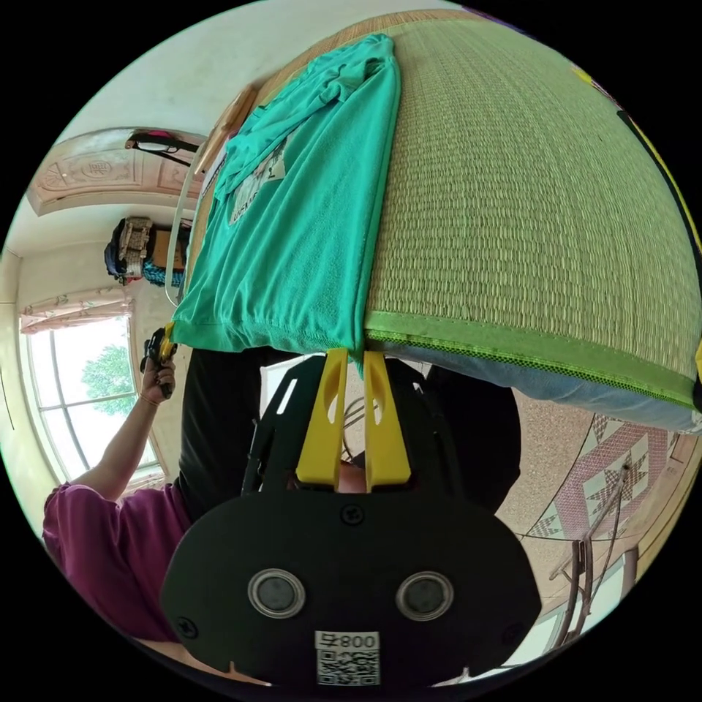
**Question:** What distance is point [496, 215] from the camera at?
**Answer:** 83 mm

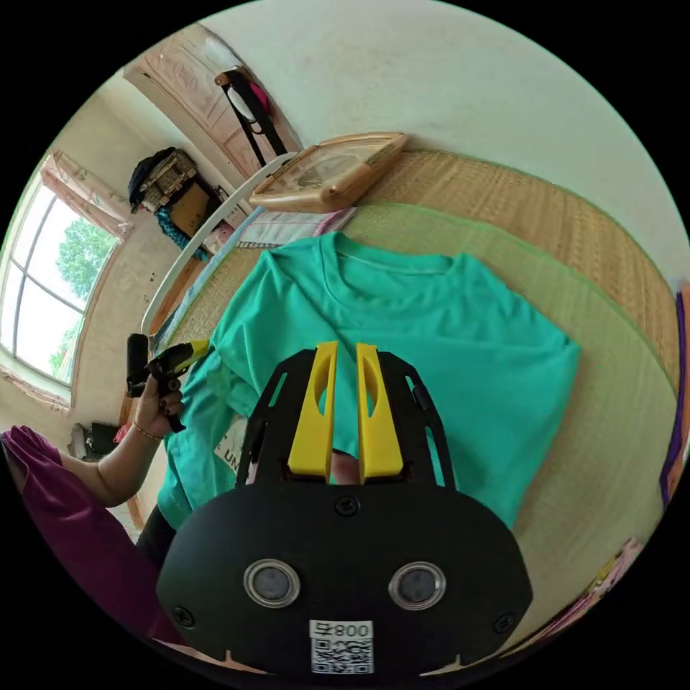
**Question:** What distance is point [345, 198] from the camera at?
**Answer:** 303 mm

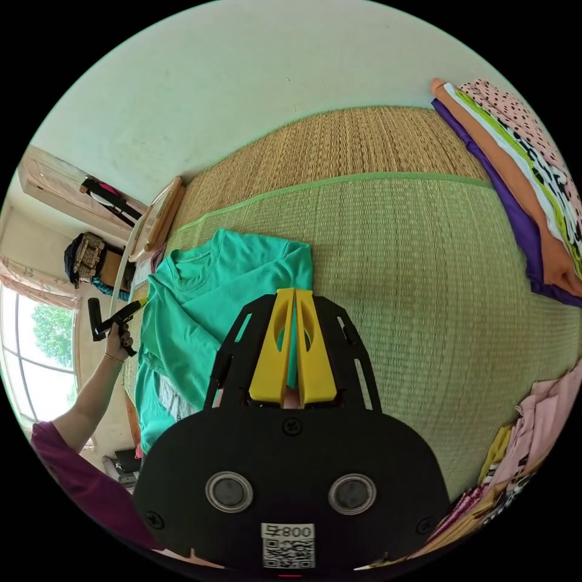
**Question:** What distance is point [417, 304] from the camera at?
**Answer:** 143 mm

